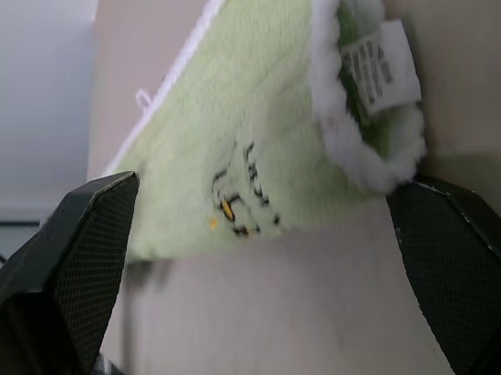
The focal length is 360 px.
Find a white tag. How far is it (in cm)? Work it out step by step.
Location: (381, 72)
Edges: (369, 34), (391, 107)
Size in pixels = sqrt((391 - 369)^2 + (107 - 34)^2) = 76 px
True size ≈ 1.8 cm
Distance from the camera = focal length * true size / size in pixels = 360 * 1.8 / 76 = 8.5 cm
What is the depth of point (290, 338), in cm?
12.7
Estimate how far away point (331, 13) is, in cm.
8.8
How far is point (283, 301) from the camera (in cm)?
13.0
